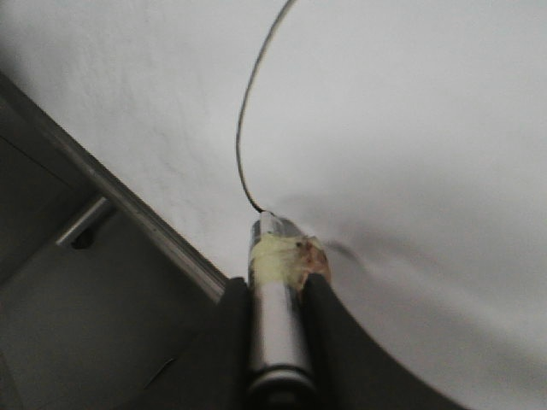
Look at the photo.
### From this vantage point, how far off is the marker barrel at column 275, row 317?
Roughly 9.5cm.

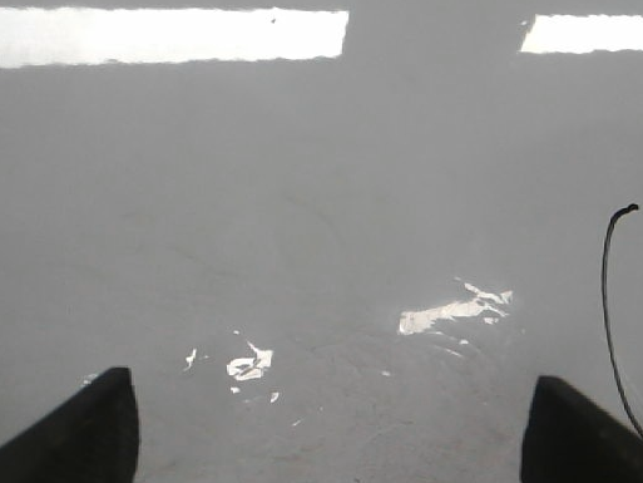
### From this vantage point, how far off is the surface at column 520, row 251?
Roughly 25.5cm.

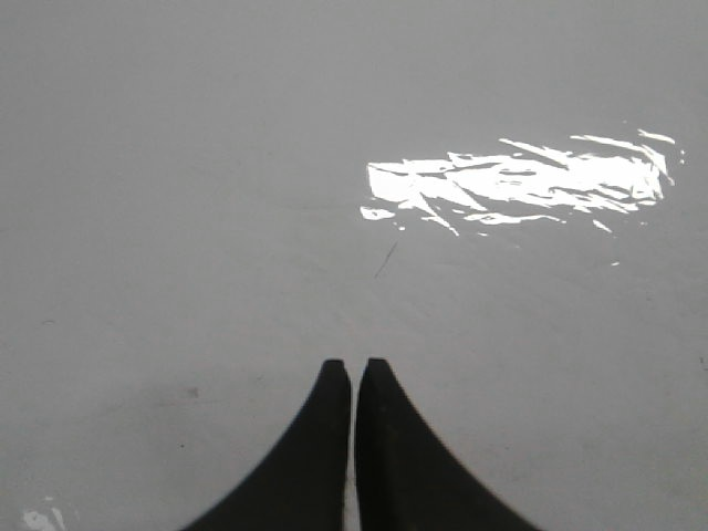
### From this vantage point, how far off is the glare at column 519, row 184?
Roughly 22.9cm.

